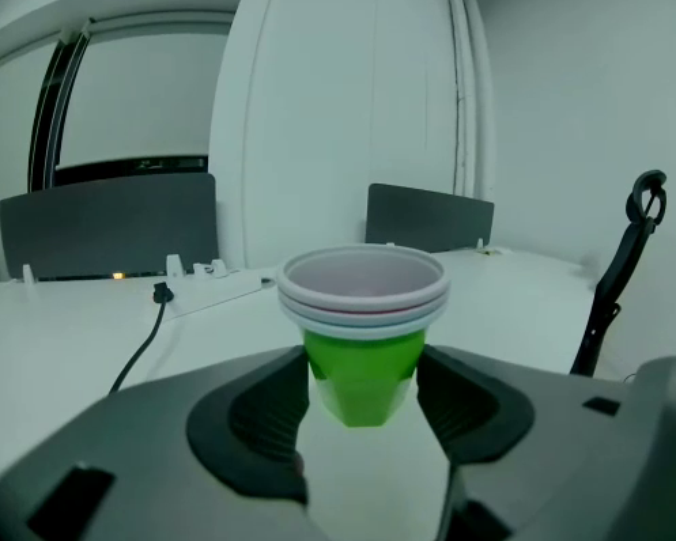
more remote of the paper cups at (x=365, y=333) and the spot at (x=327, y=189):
spot at (x=327, y=189)
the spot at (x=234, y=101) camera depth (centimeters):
44.2
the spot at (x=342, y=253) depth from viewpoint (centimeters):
10.3
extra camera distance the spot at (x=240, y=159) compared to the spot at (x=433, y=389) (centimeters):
42.7
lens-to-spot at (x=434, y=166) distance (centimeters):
80.0
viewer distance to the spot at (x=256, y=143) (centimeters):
51.6
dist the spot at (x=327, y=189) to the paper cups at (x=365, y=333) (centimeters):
64.4
